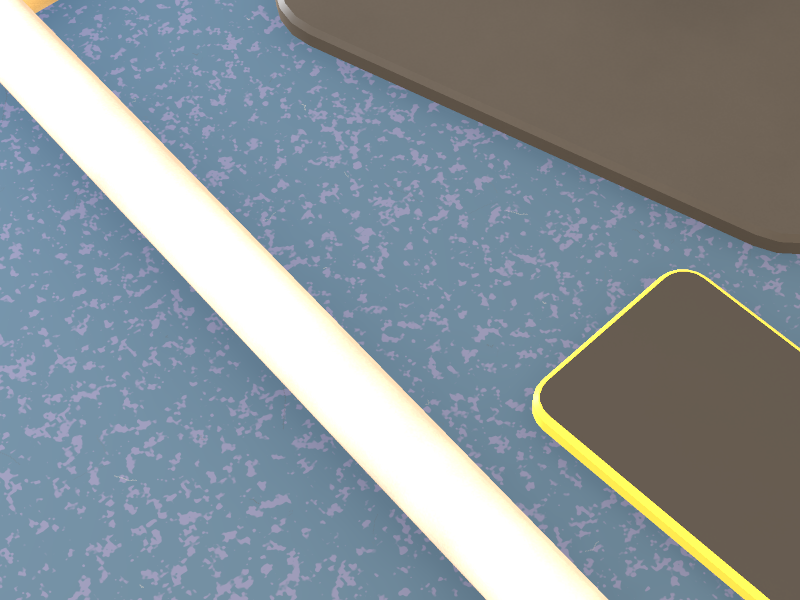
### Range to the spot at (142, 46) in inches? No need to be exact. Tell me briefly.
Roughly 28 inches from the viewpoint.

### Less than 10 inches from the camera: is that where the spot at (177, 328) is? Yes or no?
No

### What distance is the spot at (52, 403) from the camera at in inches? No need to be exact. Tell me briefly.
Roughly 24 inches from the viewpoint.

### How far do you reckon the spot at (142, 46) is from the spot at (52, 403) in inches? No need to be exact. Tell me briefly.
Roughly 6 inches.

### what depth is the spot at (799, 49) at
Answer in inches. No need to be exact. Tell me briefly.
27 inches, roughly.

### Between the spot at (593, 19) and the spot at (250, 122), what's the distance in inches? No need to be exact. Tell me briefly.
Straight line: 5 inches.

### At what distance from the camera does the spot at (593, 19) appear in inches? No need to be exact. Tell me briefly.
Approximately 27 inches.

### How far away from the viewer does the spot at (250, 122) sit in inches? No need to be exact. Tell me briefly.
Roughly 27 inches from the viewpoint.

